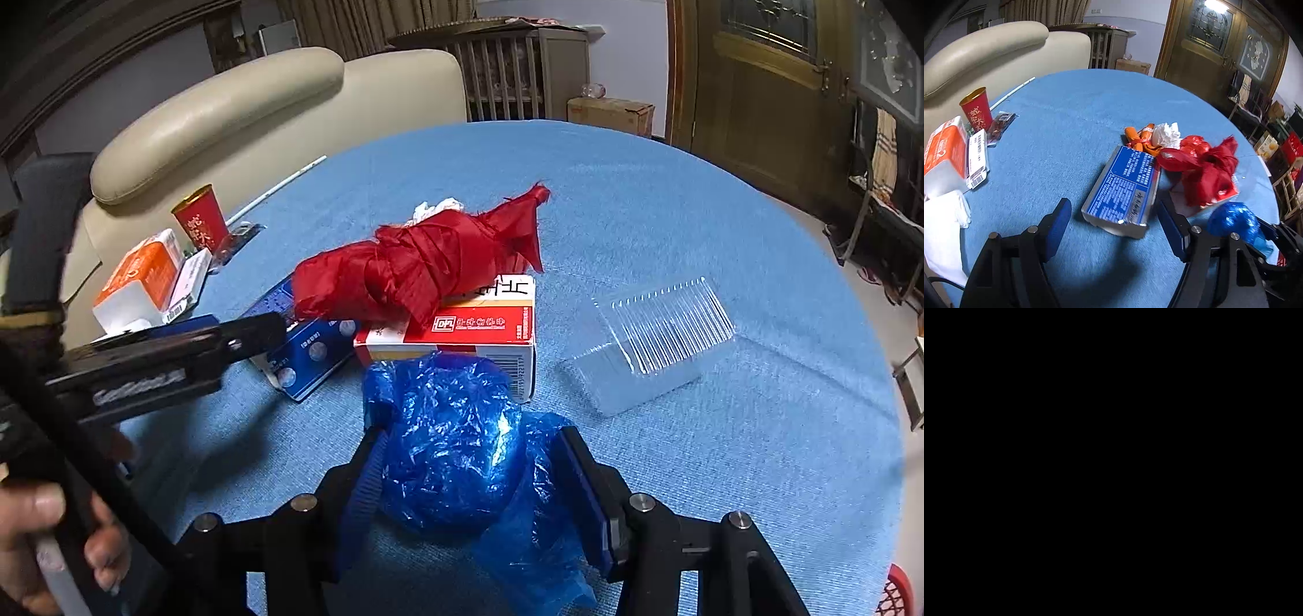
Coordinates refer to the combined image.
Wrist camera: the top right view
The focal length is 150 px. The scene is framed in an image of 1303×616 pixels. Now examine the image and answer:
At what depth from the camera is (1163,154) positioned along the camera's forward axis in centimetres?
14.5

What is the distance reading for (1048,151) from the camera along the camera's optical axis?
0.207 meters

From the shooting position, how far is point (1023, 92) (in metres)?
0.338

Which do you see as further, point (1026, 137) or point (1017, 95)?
point (1017, 95)

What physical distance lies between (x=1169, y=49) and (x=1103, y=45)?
1.097 metres

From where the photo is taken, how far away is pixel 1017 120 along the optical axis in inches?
9.76

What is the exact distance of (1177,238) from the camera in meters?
0.071

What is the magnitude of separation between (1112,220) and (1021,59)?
56.0 cm

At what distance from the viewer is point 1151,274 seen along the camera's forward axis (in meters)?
0.115

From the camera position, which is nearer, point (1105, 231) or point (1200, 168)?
point (1200, 168)

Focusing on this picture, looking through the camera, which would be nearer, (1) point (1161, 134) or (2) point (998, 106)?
(1) point (1161, 134)

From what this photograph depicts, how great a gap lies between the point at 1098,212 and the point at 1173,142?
0.452 ft

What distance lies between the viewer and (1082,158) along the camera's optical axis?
20.5cm

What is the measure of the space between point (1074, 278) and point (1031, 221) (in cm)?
7.8

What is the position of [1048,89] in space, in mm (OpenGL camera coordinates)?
(-186, 210, -351)

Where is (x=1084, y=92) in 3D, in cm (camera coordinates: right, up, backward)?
(-7.6, 18.4, -34.8)

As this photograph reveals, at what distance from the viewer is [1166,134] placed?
19.1 centimetres
